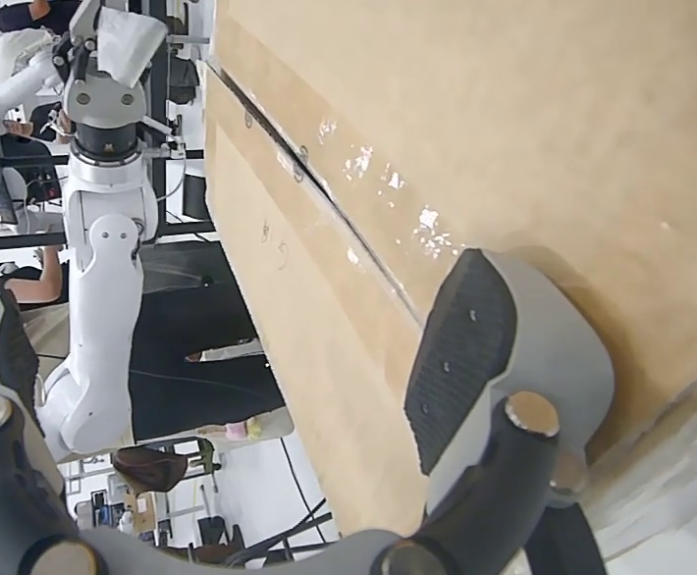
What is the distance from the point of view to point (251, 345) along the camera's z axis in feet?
3.430

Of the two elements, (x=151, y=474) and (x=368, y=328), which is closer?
(x=368, y=328)

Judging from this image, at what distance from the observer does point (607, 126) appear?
0.291ft

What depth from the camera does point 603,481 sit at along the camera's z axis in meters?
0.104

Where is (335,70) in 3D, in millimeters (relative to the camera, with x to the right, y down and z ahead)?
(-4, -77, 165)

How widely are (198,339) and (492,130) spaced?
2.965 feet

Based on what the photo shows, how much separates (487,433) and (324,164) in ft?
0.423

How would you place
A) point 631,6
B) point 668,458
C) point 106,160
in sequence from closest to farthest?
1. point 631,6
2. point 668,458
3. point 106,160

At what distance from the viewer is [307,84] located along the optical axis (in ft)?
0.607

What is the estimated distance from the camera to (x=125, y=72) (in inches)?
14.63

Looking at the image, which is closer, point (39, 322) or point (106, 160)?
point (106, 160)

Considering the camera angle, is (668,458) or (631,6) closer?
(631,6)

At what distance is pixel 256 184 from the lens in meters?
0.254

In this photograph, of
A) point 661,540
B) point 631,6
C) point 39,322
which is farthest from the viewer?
point 39,322

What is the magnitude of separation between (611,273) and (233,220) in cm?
24.7

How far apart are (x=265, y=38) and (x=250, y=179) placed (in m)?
0.078

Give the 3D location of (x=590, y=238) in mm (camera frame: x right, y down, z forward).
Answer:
(45, -9, 96)

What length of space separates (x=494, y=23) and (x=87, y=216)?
47.5cm

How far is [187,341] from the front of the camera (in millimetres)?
923

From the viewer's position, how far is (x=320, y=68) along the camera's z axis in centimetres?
17.4

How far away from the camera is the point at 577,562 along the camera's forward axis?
0.264ft

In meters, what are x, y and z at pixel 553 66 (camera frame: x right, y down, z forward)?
(0.040, -0.043, 0.095)
